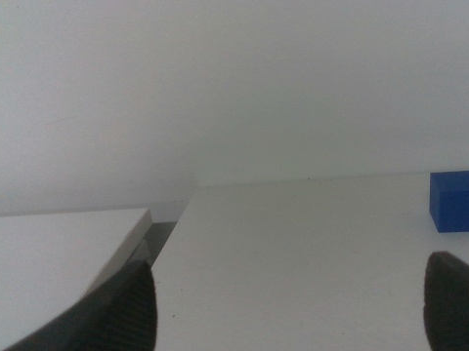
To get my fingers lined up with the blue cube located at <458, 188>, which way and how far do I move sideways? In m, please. 0.190 m right
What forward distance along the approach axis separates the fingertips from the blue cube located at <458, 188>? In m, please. 0.327 m
